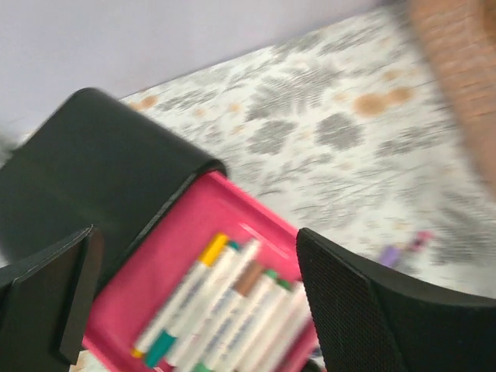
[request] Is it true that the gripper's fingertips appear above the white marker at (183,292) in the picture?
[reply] Yes.
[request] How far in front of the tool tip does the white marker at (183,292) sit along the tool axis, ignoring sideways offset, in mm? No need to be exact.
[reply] Approx. 32 millimetres.
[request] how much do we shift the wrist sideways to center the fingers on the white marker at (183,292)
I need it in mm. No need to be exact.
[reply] Left 14 millimetres.
